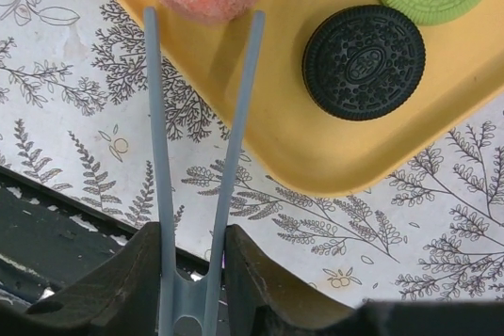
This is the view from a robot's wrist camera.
### In which direction, left or right, would the black cookie need to slide to be horizontally centred in this wrist-camera image?
left

### In this photo, which way must the yellow tray at [325, 154] travel vertically to reach the black cookie: up or down?
up

### I'm curious, is the black cookie wider than 0.02 metres? True or false?
true

